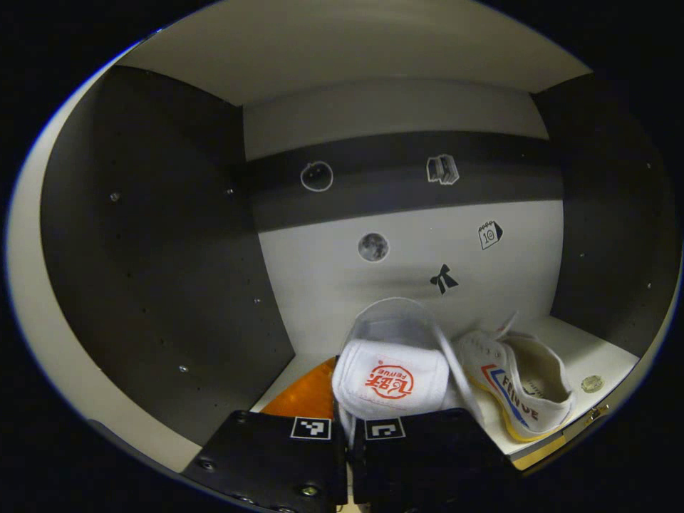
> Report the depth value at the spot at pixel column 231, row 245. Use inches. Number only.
9.9
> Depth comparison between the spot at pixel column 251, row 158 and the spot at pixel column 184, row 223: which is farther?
spot at pixel column 251, row 158
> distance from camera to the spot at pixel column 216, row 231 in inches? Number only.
8.9
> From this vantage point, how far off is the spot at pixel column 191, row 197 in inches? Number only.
7.3
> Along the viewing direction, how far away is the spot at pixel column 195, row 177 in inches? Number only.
7.5
